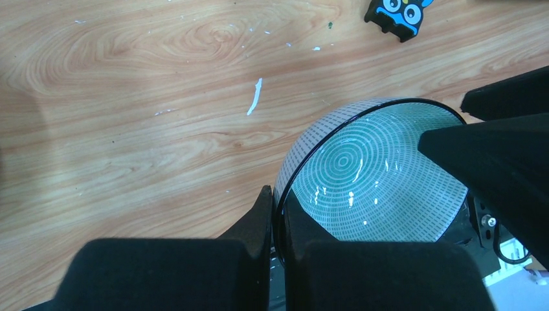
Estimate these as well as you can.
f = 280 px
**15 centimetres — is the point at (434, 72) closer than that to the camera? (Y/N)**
N

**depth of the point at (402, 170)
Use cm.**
I'd estimate 16.5 centimetres.

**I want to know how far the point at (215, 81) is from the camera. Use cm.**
23.5 centimetres from the camera.

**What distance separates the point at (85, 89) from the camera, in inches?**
I'd estimate 8.4 inches.

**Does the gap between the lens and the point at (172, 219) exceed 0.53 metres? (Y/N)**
N

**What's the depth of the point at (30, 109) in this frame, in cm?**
It's about 20.7 centimetres away.

